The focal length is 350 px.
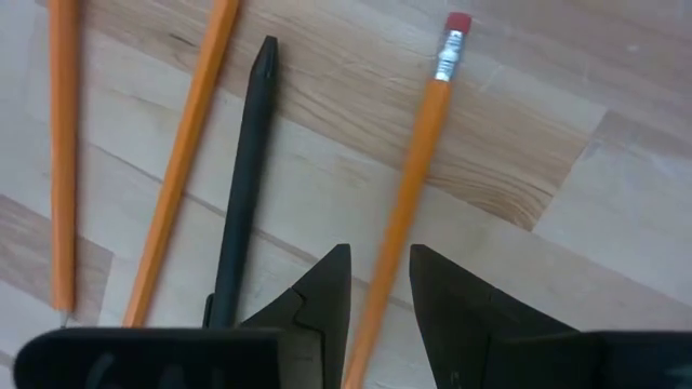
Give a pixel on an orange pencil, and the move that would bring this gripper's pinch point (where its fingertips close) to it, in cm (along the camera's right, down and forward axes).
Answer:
(406, 205), offset (0.9, -1.5, 1.1)

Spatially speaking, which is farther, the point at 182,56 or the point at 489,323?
the point at 182,56

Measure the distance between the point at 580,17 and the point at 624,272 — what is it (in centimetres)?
8.0

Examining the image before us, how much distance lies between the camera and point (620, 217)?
11.0 centimetres

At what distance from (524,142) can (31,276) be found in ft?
0.736

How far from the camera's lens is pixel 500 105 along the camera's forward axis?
11.0 cm

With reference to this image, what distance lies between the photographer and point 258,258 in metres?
0.140

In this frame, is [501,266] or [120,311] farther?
[120,311]

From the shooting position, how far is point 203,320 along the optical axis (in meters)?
0.151

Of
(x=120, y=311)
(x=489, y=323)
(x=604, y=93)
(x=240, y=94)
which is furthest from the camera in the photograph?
(x=120, y=311)

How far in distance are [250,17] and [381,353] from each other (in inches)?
5.23

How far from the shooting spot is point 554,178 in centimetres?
11.1

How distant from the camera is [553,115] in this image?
0.351 ft

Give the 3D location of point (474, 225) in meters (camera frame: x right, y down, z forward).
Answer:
(0.043, 0.010, 0.120)

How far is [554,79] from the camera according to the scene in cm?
10.5

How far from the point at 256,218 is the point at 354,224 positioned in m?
0.038

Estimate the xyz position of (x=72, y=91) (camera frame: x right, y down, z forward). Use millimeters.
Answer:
(-110, -42, 139)

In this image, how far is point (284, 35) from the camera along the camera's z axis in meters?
0.118
